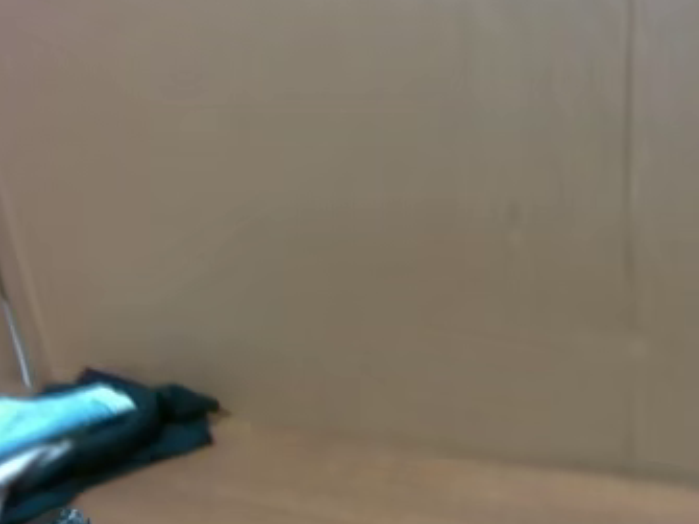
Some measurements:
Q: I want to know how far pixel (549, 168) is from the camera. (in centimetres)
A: 58.1 centimetres.
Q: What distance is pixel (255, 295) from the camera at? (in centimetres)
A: 77.9 centimetres.
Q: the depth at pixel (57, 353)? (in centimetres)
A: 98.9 centimetres.
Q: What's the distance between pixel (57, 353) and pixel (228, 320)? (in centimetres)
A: 33.1 centimetres.
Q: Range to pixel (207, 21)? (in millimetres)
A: 720 millimetres.
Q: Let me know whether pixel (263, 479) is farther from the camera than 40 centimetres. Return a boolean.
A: True
